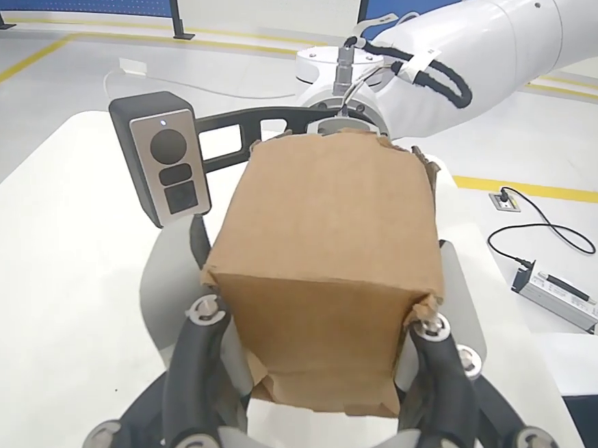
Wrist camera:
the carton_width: 6.8cm.
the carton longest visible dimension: 11.4cm.
